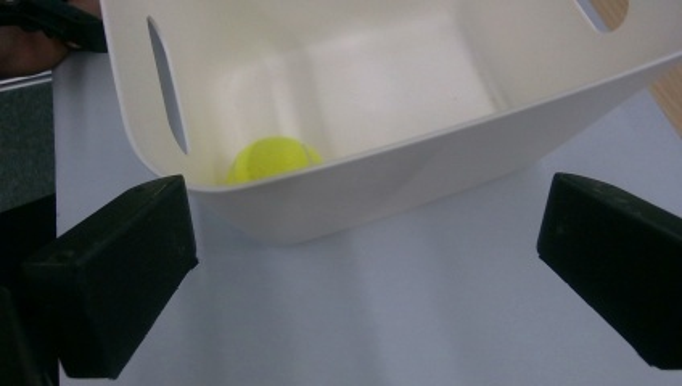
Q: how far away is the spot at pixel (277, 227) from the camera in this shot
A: Roughly 18 centimeters.
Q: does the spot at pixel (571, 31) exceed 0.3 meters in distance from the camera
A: No
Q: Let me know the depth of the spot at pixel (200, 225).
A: Looks like 26 centimeters.
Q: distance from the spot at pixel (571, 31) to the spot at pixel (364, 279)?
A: About 21 centimeters, straight-line.
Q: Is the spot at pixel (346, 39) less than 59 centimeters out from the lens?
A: Yes
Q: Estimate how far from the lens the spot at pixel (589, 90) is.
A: Roughly 13 centimeters from the viewpoint.
